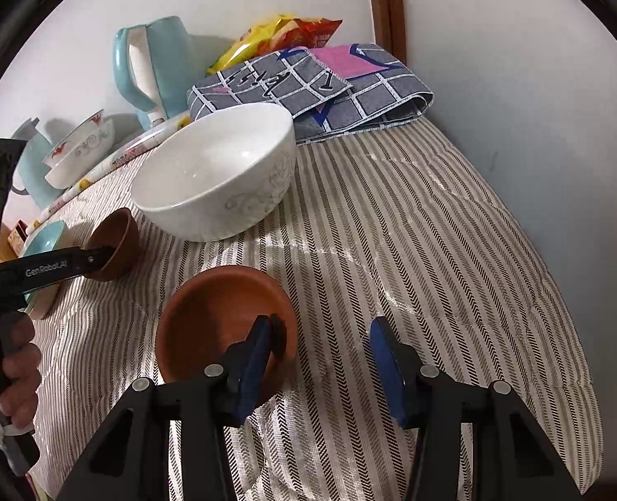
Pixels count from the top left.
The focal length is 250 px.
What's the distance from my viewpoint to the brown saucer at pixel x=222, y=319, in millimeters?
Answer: 127
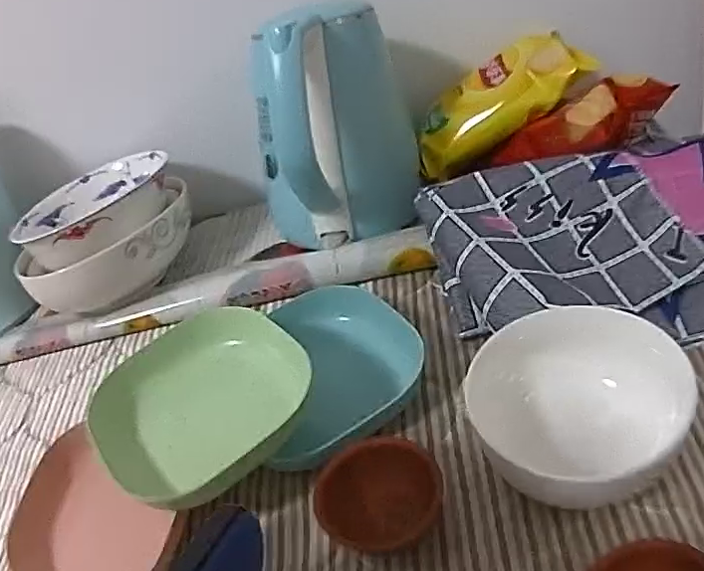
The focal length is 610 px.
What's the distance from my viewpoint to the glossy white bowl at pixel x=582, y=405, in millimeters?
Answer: 333
